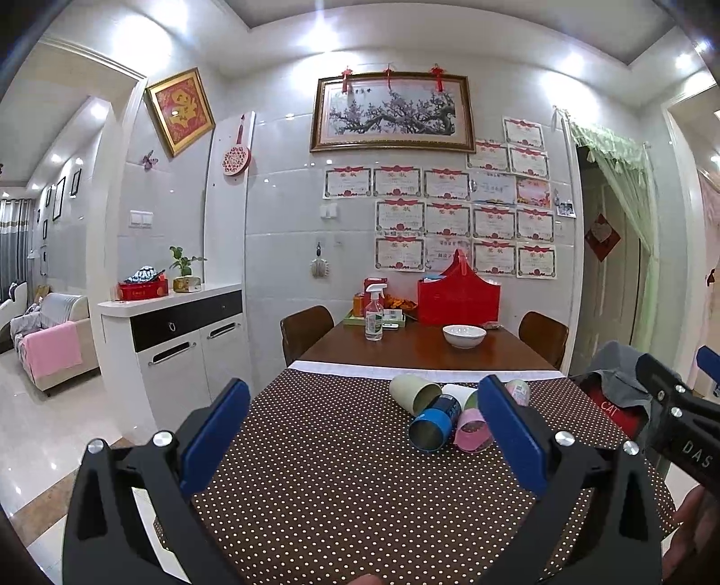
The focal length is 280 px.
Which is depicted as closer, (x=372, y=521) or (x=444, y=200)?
(x=372, y=521)

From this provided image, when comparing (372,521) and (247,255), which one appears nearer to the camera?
(372,521)

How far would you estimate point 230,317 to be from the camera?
1581mm

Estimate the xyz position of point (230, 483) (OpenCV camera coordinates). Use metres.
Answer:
(-0.199, 0.275, 0.317)

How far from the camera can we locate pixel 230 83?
1.501m

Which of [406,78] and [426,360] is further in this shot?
[406,78]

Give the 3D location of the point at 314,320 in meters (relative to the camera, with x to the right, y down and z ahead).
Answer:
(-0.218, 0.088, 1.267)

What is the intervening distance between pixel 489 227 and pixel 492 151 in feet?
1.570

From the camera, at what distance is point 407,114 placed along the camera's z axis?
4.509 feet

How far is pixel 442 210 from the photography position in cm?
145.2

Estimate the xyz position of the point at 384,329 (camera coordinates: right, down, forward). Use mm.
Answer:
(101, 127, 1243)

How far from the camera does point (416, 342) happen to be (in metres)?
1.059

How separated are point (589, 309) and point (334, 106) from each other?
267.0 centimetres

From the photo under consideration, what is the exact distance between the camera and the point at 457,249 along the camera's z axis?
55.74 inches

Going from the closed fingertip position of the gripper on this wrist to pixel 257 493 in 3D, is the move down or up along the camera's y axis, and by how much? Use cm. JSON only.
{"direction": "down", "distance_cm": 24.2}

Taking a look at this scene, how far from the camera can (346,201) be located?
153.3 cm

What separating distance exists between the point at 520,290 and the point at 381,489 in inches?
57.61

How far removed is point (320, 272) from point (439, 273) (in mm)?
690

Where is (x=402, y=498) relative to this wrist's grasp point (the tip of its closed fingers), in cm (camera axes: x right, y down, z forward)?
(5.8, 24.4, 18.7)

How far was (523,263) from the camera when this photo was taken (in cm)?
141.4

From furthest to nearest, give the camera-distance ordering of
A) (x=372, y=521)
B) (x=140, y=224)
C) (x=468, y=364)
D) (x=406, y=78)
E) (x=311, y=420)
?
(x=406, y=78) > (x=140, y=224) > (x=468, y=364) > (x=311, y=420) > (x=372, y=521)

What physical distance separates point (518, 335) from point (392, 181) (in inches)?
43.66

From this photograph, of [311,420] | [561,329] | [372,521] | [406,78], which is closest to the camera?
[372,521]

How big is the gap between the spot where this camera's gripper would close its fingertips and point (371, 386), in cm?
58.5

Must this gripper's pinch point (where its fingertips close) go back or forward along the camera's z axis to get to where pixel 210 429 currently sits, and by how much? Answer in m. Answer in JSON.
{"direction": "back", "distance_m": 0.057}

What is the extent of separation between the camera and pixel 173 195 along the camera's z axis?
1339 mm

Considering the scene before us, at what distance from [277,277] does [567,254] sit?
1.828 metres
